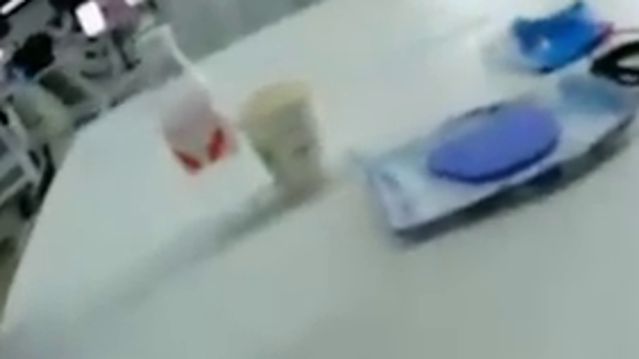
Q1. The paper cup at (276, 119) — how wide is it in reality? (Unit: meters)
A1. 0.055 m

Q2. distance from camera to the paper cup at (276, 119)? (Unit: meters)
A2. 0.370 m

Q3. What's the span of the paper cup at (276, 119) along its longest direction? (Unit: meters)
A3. 0.100 m

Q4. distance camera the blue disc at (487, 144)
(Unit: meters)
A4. 0.362 m

